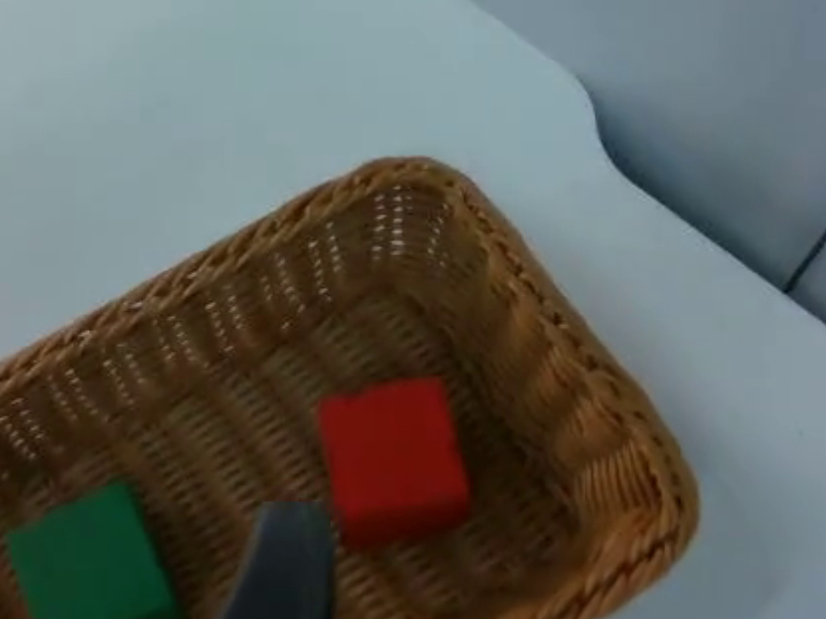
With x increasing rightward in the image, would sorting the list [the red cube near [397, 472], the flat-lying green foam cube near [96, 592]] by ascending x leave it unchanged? No
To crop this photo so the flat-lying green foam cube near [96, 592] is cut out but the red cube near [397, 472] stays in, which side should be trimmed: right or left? Left
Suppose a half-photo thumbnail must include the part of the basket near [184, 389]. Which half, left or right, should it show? Left
